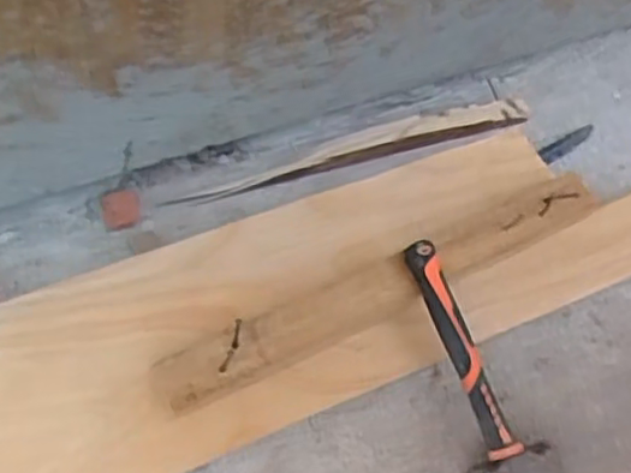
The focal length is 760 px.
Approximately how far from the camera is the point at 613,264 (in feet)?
3.34

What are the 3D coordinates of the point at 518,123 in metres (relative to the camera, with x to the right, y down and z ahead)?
(0.298, -0.169, 1.153)

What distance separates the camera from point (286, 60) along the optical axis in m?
0.89

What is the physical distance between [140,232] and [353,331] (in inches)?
11.69

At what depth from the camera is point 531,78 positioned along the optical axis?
121.8 cm

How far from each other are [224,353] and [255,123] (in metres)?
0.31

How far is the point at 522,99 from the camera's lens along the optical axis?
1.18m

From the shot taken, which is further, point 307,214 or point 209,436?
point 307,214

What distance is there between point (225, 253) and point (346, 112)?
286 millimetres

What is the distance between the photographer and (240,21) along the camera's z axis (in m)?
0.80

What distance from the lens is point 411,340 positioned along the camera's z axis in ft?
3.00

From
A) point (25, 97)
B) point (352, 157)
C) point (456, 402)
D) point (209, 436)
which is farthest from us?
point (352, 157)

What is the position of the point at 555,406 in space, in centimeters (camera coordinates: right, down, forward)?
(27.2, 19.2, 91.4)

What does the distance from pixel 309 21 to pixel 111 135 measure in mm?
260

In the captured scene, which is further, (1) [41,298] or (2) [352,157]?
(2) [352,157]

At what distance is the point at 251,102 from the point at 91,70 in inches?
8.87

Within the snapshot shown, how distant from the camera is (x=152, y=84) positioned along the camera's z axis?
80.7cm

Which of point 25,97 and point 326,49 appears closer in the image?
point 25,97

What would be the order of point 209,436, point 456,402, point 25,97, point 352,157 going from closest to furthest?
point 25,97 < point 209,436 < point 456,402 < point 352,157

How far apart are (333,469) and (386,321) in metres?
0.18

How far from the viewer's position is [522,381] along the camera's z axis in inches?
36.50

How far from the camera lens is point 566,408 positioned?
0.92 meters

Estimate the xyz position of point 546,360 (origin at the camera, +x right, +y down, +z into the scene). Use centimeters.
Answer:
(27.2, 14.6, 94.7)
